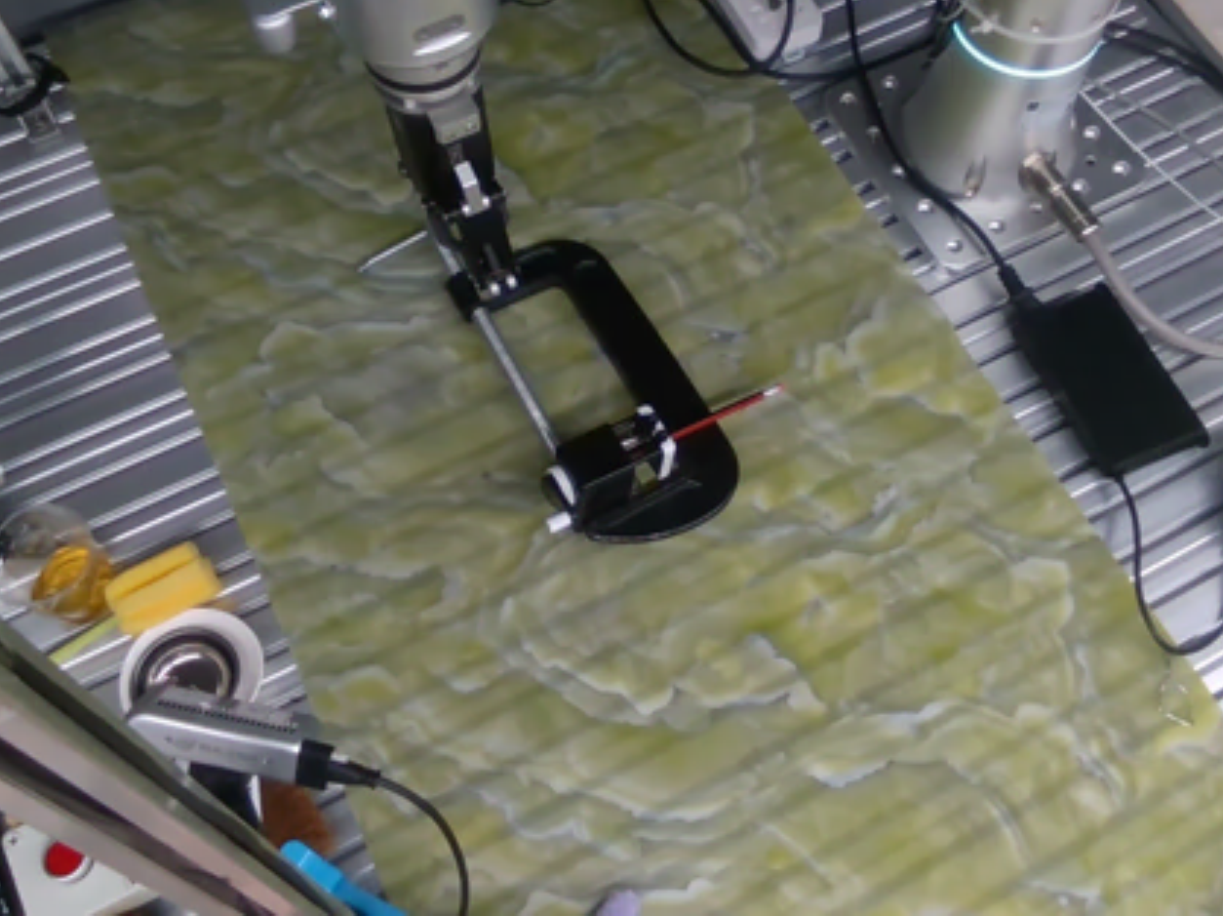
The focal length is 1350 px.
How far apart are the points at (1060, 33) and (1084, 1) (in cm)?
3.4
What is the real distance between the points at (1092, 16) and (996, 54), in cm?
7.9
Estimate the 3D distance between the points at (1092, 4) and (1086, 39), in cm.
4.4
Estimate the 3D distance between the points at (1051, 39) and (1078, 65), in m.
0.055
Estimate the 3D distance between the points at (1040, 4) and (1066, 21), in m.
0.029
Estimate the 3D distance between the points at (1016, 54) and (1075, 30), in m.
0.047
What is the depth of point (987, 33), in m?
1.062
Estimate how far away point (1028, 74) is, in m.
1.078
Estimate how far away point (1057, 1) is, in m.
1.006
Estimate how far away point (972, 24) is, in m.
1.070
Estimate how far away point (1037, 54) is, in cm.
105.7
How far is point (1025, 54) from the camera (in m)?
1.059
